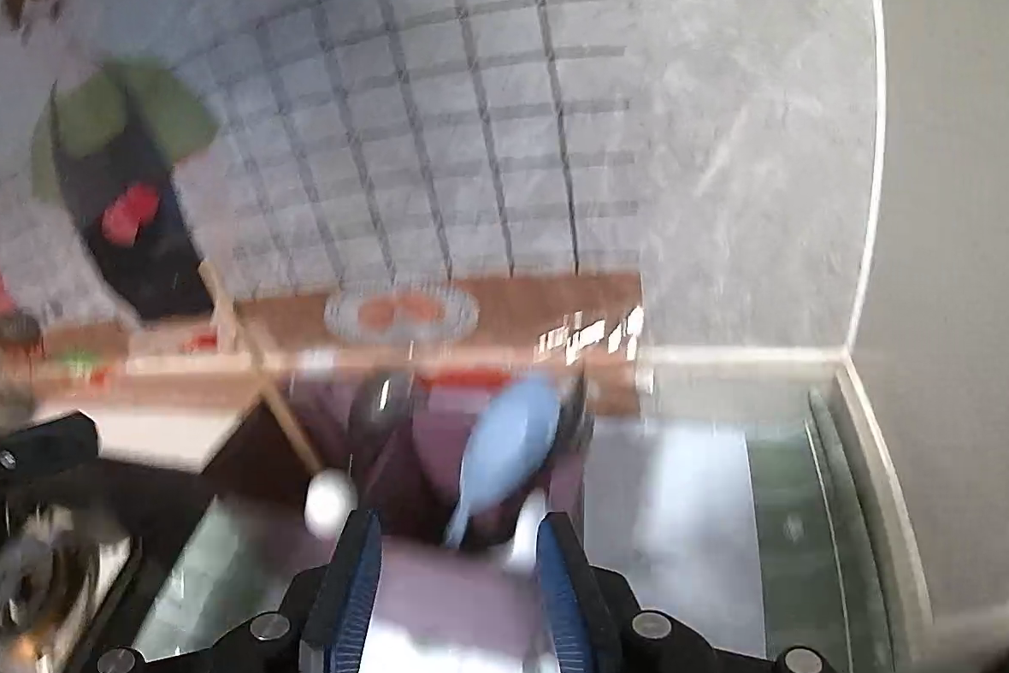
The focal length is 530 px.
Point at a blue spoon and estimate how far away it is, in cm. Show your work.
Position in the image: (509, 445)
Edge pixels: (452, 515), (552, 386)
Apparent size = √((552 − 452)² + (515 − 386)²) = 163 px
True size ≈ 7.4 cm
Depth = focal length × true size ÷ apparent size = 530 × 7.4 ÷ 163 = 24.1 cm
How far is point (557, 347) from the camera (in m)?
0.343
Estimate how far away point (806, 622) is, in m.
0.214
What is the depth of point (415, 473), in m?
0.274
